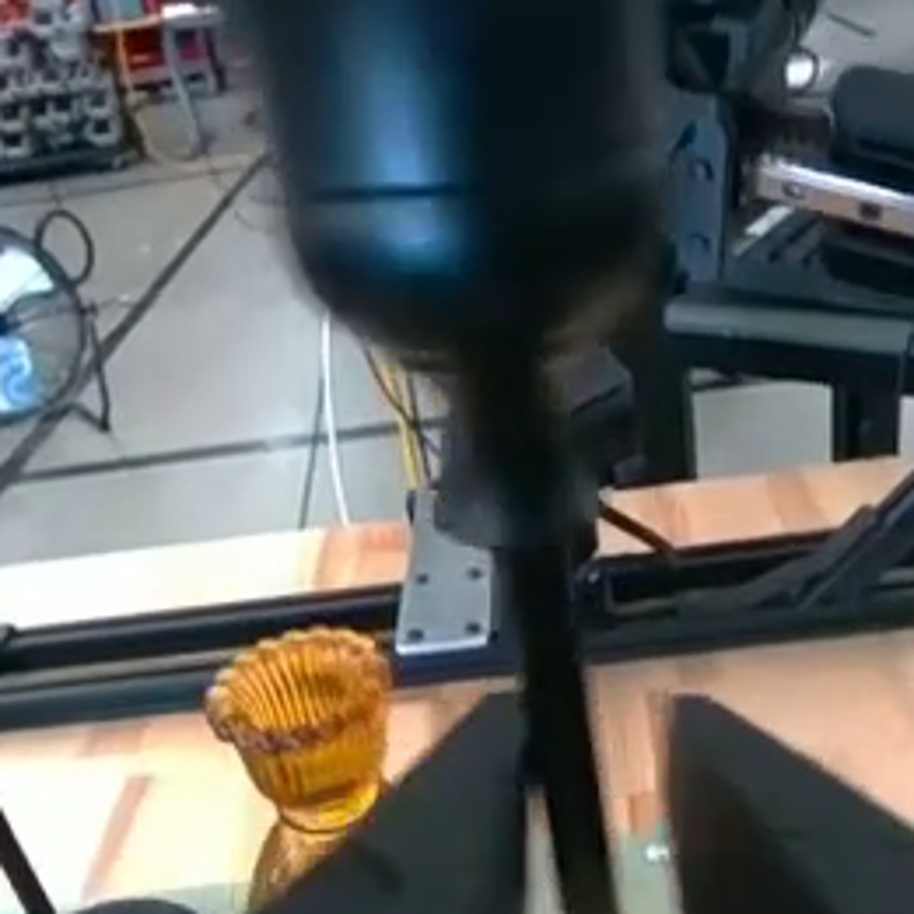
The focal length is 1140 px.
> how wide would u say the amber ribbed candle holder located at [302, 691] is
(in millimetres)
About 34 millimetres.
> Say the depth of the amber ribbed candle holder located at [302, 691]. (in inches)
About 9.3 inches.
